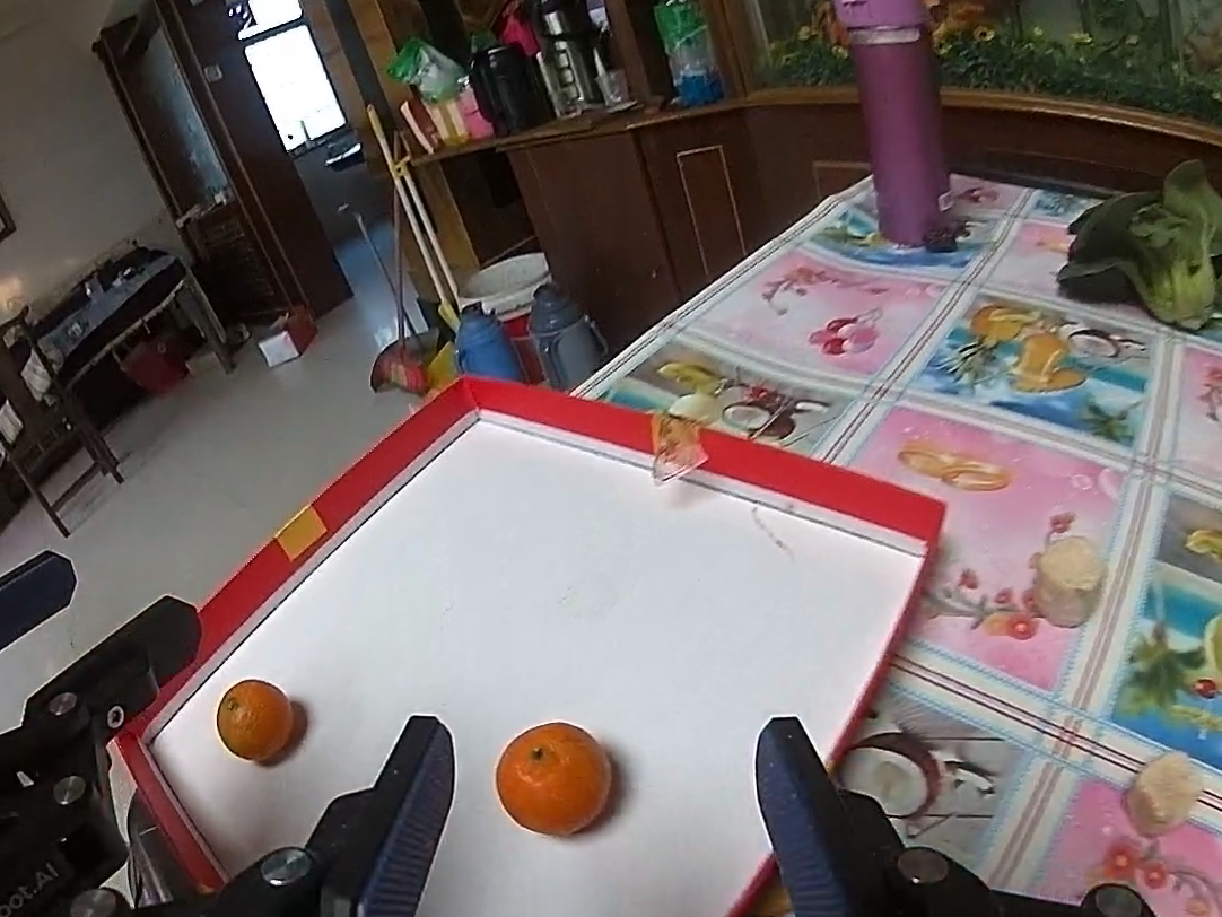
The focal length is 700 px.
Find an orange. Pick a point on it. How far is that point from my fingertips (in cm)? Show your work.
Where the fingertips would meet: at (609, 741), depth ≈ 12.9 cm
Orange: at (552, 777), depth ≈ 18.5 cm
Forward = object depth - fingertip depth = 18.5 - 12.9 = 5.6 cm
Right of the fingertips ≈ -1.5 cm
Down from the fingertips ≈ 2.6 cm
Distance = sqrt(forward^2 + right^2 + down^2) = sqrt(5.6^2 + (-1.5)^2 + 2.6^2) = 6.4 cm
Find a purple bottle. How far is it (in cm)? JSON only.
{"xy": [879, 2], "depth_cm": 32.6}
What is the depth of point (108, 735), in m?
0.12
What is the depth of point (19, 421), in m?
2.23
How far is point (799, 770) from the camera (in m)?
0.10
